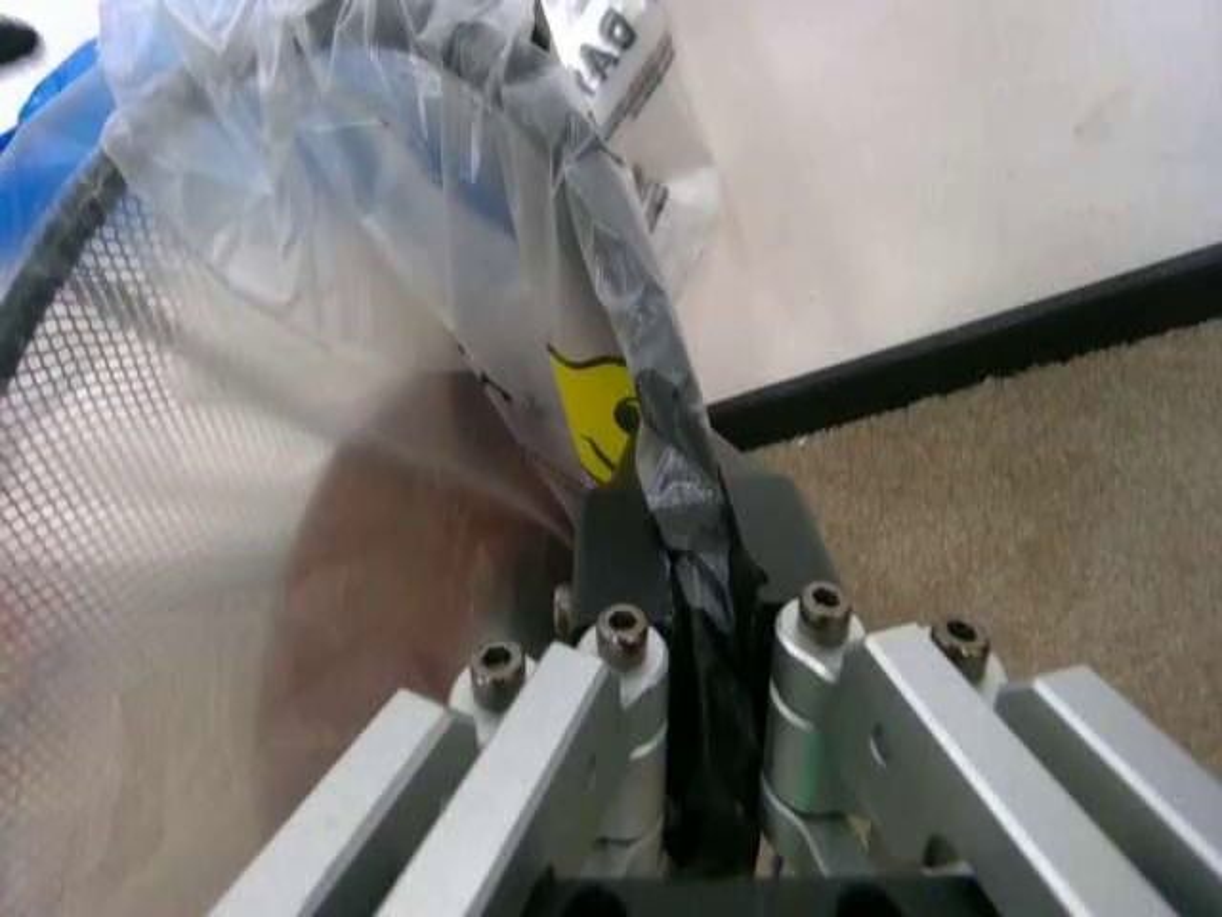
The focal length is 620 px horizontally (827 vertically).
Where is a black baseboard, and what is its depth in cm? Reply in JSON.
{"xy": [1169, 295], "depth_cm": 44.6}
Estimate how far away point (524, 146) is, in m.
0.107
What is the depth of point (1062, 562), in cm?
42.0
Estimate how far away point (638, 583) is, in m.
0.094
